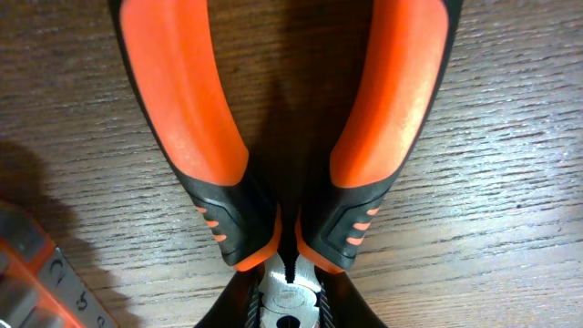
Operator: Give me the depth of pixel (293,182). Use inches.
Robot: Looks like 3.1 inches.
Operator: Is pixel (552,305) more in the foreground than pixel (335,55)?
Robot: no
Operator: Is pixel (56,50) at less than 5 inches from the camera?
Robot: yes
Operator: Depth to pixel (464,97), please. Use inches.
Robot: Close to 2.7 inches.
Operator: Need depth of pixel (134,152) from the camera. Use inches.
Robot: Approximately 2.9 inches.
Operator: Depth of pixel (367,307) from the viewer? Use inches.
Robot: Its depth is about 2.4 inches.
